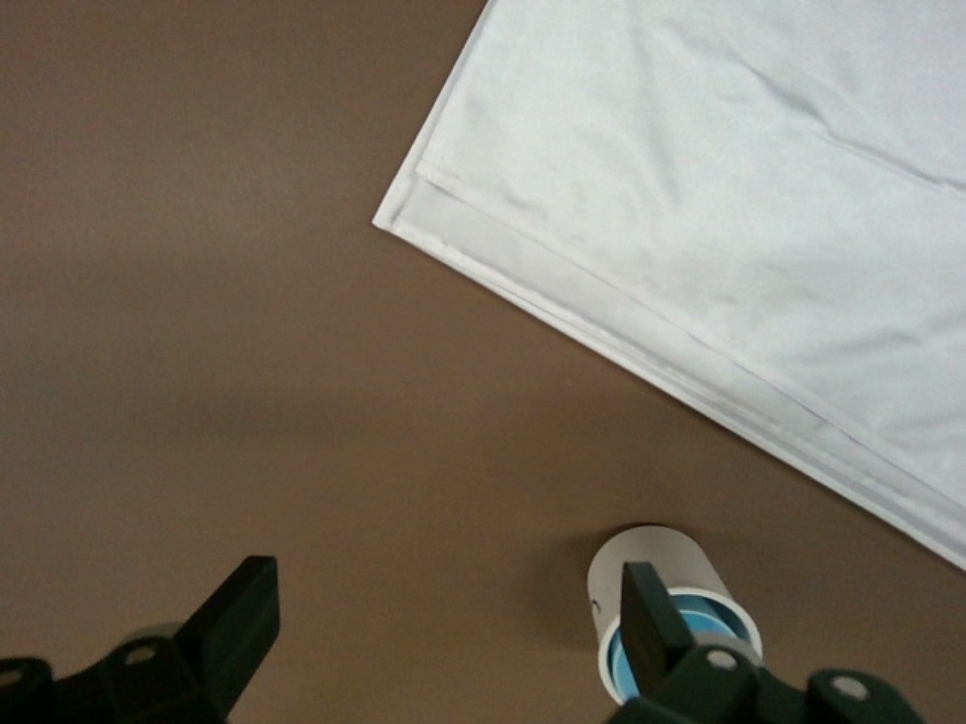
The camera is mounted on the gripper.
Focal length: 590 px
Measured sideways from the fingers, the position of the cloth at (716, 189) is 15 centimetres right.
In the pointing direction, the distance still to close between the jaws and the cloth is 21 centimetres.
